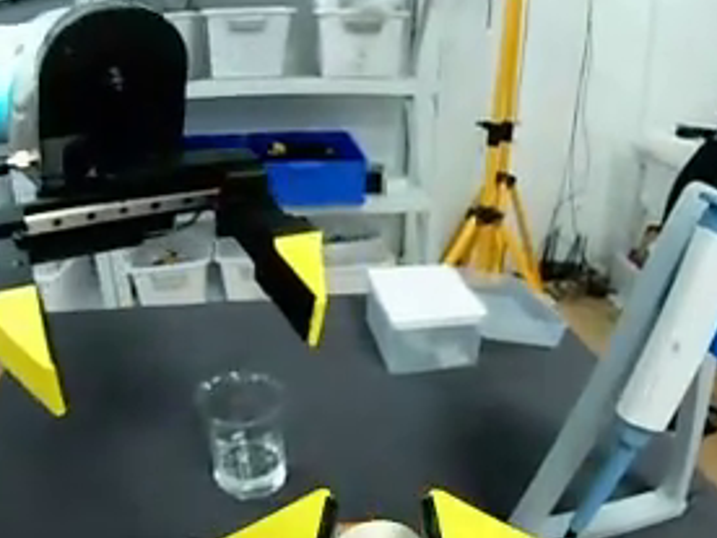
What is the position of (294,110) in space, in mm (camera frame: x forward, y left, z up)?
(2252, 272, 672)

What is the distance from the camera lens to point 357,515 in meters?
0.389

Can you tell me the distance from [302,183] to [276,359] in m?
1.238

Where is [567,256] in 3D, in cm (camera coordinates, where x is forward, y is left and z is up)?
(271.1, -108.4, 7.6)

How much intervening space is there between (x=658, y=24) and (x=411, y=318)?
8.630ft

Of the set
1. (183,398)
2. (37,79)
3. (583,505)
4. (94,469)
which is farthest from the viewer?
(183,398)

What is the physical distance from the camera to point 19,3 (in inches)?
67.04

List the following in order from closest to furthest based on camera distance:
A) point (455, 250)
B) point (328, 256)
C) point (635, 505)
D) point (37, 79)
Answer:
1. point (37, 79)
2. point (635, 505)
3. point (455, 250)
4. point (328, 256)

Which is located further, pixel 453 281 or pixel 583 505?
pixel 453 281

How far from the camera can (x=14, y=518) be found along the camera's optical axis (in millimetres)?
348

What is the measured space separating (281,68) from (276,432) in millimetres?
1538

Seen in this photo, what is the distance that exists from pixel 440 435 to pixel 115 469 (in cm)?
29.1

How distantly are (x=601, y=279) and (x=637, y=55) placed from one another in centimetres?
116.3

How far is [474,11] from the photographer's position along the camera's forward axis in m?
2.160

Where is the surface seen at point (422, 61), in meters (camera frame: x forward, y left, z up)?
(2.014, -0.239, 0.808)

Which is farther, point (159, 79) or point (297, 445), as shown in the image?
point (297, 445)

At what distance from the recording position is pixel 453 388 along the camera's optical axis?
1.777 ft

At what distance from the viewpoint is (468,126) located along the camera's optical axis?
237.0 centimetres

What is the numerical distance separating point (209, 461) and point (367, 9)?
147.4cm

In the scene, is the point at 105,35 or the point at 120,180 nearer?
the point at 105,35

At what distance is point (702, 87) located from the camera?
96.96 inches

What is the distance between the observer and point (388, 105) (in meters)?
2.293

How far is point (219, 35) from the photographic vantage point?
1603 mm
